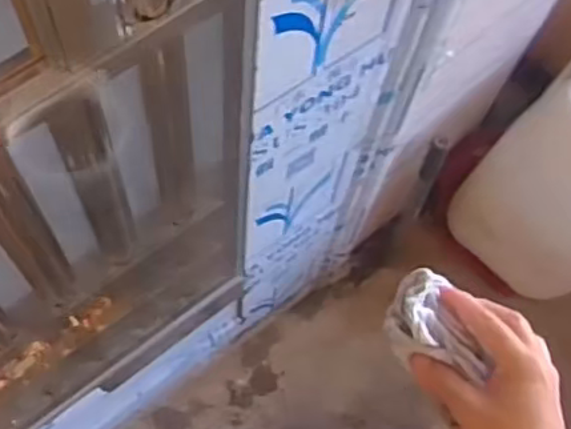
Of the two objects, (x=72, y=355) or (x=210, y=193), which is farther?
(x=72, y=355)

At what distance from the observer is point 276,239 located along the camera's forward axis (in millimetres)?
1031

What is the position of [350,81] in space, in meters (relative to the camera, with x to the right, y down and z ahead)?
(0.061, -0.130, 0.762)

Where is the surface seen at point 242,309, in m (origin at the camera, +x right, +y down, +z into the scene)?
(-0.073, 0.155, 1.247)

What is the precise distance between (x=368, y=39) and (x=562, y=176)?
631 mm

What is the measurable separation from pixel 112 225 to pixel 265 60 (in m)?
0.227

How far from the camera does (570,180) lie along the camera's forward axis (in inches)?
48.20

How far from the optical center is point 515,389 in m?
0.504

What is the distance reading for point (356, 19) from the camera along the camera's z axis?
666 millimetres

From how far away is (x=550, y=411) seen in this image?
505mm

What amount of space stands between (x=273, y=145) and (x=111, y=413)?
25.36 inches

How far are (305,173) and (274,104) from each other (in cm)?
22.8

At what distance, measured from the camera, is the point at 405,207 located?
129.0 centimetres

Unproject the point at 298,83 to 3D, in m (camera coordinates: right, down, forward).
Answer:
(0.010, -0.117, 0.688)

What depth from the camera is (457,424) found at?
1.712 ft

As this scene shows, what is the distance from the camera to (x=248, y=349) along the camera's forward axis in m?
1.378

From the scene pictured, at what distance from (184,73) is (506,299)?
1068 mm

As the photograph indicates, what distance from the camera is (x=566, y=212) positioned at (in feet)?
4.124

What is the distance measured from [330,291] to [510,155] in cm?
41.1
